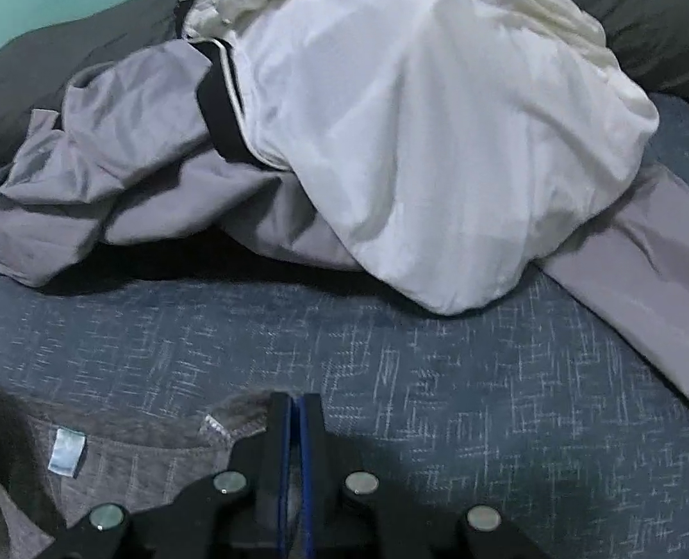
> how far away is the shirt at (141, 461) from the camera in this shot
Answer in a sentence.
The shirt at (141, 461) appears at a camera distance of 15 cm.
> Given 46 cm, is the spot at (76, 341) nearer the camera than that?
Yes
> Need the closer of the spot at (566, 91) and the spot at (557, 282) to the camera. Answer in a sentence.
The nearer to the camera, of the spot at (566, 91) and the spot at (557, 282), is the spot at (566, 91).
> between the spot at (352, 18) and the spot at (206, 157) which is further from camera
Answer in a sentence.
Between the spot at (352, 18) and the spot at (206, 157), the object deeper in the scene is the spot at (206, 157).
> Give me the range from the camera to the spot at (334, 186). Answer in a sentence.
From the viewpoint of this photo, the spot at (334, 186) is 17 cm away.
